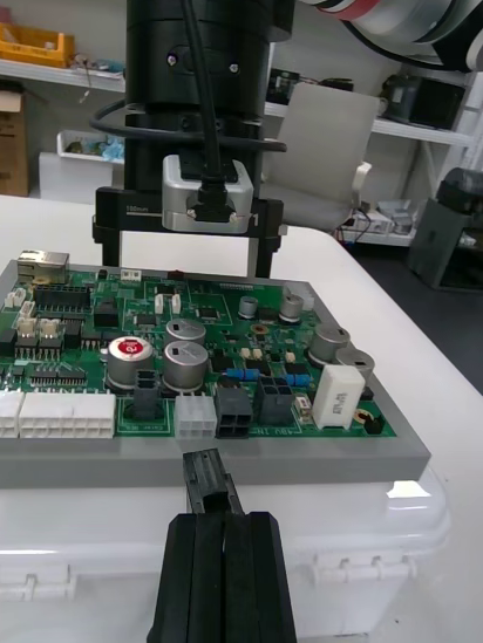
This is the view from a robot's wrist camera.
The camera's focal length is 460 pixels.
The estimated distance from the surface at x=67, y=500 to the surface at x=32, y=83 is 2973 mm.
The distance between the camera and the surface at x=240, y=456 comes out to 161 mm.
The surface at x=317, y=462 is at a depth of 168 mm.
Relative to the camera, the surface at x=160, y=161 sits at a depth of 261 mm.
